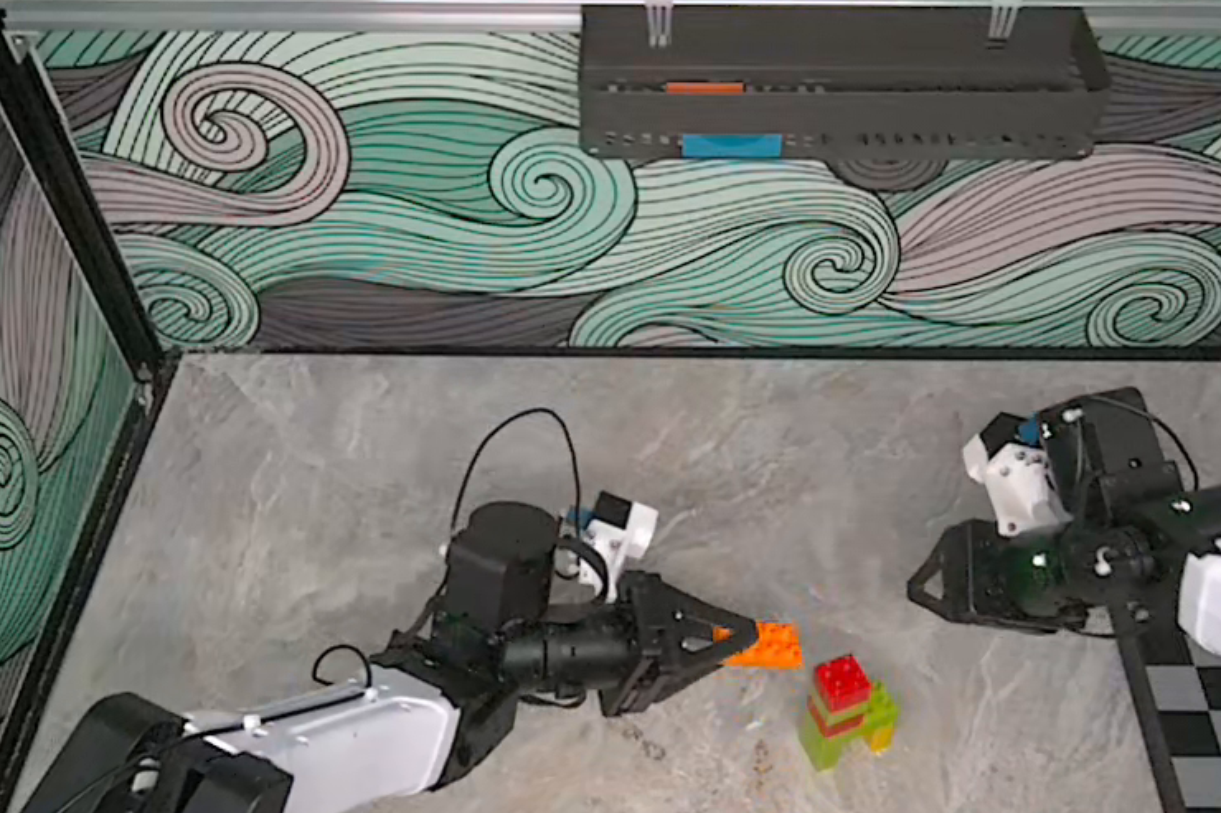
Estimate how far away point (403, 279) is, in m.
1.235
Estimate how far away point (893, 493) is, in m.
1.121
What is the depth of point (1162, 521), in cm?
63.6
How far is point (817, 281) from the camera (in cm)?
122.1
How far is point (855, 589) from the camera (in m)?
1.066
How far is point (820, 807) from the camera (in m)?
0.926
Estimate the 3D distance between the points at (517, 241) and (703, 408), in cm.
24.6
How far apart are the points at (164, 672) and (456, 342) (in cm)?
43.7
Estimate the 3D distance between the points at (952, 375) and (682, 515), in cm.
33.5
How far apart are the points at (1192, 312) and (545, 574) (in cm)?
83.2
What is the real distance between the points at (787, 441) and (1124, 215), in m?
0.386
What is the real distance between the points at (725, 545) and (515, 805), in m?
0.299
